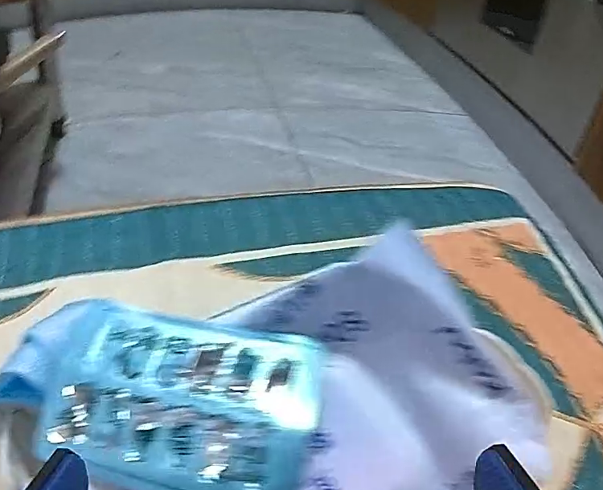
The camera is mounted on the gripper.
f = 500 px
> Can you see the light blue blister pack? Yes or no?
Yes
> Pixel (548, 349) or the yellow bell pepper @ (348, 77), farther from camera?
I can't tell, because I don't see any yellow bell pepper.
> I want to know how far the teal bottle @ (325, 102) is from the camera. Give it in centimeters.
The camera can't see the teal bottle from here.
